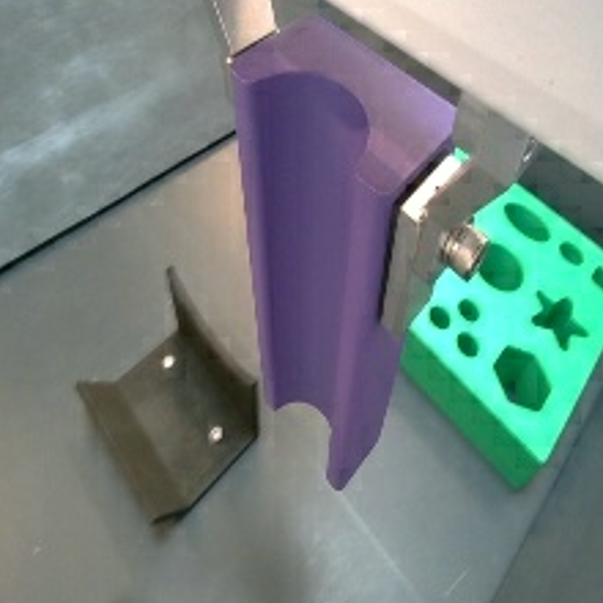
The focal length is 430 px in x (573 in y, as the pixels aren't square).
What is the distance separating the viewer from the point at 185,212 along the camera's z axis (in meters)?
0.521

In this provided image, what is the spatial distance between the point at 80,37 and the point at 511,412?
548mm

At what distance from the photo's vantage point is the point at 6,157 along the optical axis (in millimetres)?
460

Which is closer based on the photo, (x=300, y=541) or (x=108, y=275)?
(x=300, y=541)

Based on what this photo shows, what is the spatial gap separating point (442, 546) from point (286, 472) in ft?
0.462

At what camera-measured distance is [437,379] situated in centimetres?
39.9

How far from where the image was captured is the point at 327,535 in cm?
35.3

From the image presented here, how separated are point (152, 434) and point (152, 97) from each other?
1.071 ft

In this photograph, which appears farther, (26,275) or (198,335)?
(26,275)

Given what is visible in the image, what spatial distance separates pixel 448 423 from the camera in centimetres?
40.8

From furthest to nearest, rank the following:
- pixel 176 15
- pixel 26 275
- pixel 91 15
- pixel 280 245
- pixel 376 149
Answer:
pixel 176 15
pixel 91 15
pixel 26 275
pixel 280 245
pixel 376 149

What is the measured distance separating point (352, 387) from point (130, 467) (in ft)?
0.815

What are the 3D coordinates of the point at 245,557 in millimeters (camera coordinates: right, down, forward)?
(-45, 156, 341)

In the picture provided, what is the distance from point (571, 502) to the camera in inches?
13.98

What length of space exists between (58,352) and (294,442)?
241 mm

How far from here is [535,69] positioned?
0.219 feet

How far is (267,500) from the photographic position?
1.196ft

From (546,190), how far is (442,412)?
28.3 centimetres

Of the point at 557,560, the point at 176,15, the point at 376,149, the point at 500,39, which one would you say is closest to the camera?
the point at 500,39

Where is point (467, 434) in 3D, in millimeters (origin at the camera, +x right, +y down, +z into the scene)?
(157, 94, 397)

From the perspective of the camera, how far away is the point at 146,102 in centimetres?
53.5

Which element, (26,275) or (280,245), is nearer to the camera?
(280,245)

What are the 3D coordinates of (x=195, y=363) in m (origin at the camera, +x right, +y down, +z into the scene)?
(-0.102, 0.045, 0.415)
